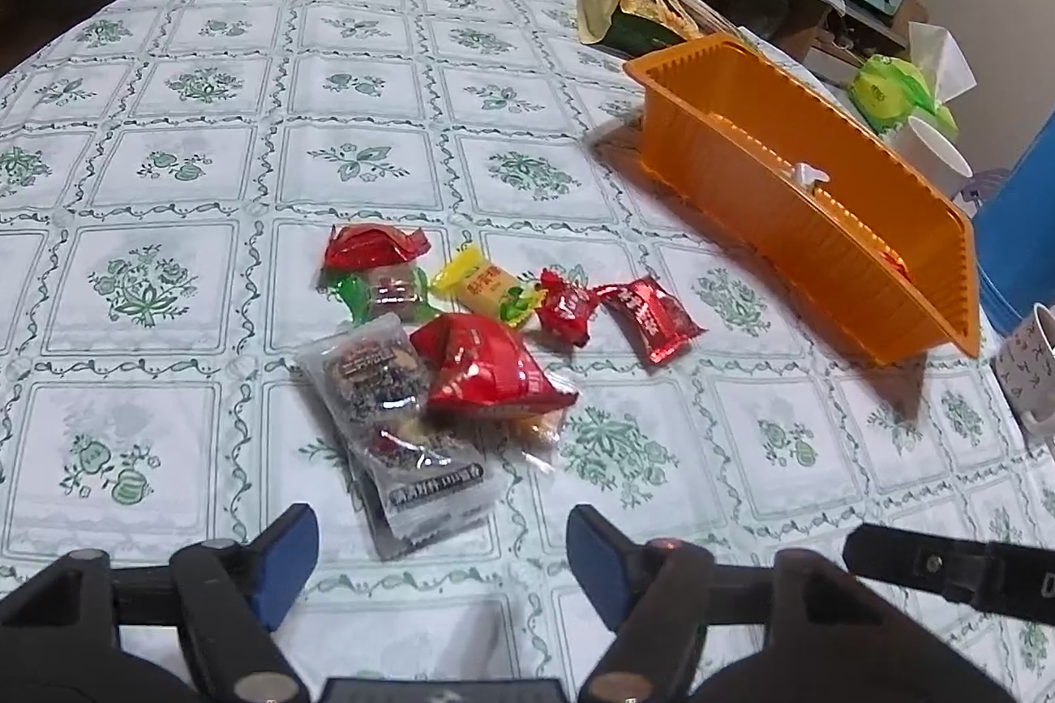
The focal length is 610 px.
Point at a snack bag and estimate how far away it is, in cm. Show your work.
Pixel: (481, 285)
Edge pixels: (447, 263), (528, 319)
Size in the image = √((528 − 447)² + (319 − 263)²) = 98 px
Physical size ≈ 4.6 cm
Depth = focal length × physical size / size in the image = 610 × 4.6 / 98 = 28.6 cm
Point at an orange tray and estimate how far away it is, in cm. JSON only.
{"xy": [692, 146], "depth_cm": 32.4}
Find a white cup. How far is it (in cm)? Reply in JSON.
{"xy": [917, 143], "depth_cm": 38.4}
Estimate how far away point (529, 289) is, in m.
0.27
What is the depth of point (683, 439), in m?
0.25
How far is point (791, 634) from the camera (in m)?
0.06
